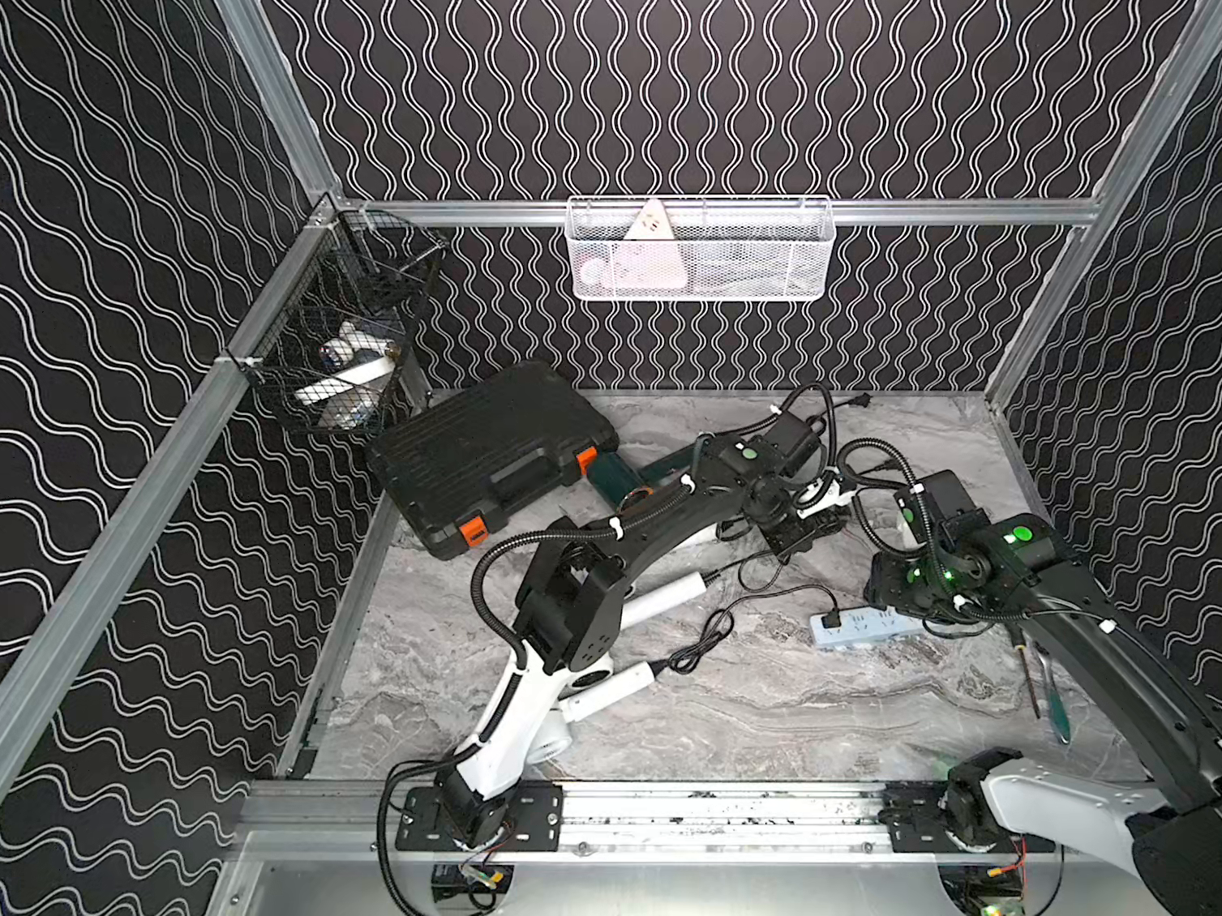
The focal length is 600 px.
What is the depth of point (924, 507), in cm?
62.1
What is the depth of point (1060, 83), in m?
0.833
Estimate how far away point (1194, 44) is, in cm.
76.3
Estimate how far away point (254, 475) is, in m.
0.790
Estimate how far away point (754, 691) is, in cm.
86.4
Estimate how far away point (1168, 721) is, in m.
0.427
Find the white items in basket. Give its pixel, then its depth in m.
(362, 365), 0.779 m
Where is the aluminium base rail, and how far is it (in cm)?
(280, 819), 76.1 cm
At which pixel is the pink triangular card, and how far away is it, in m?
(649, 251), 0.933 m
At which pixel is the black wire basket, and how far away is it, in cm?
(328, 354), 85.2 cm
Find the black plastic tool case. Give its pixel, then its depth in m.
(458, 466), 1.029 m
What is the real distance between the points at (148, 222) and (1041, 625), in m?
0.925
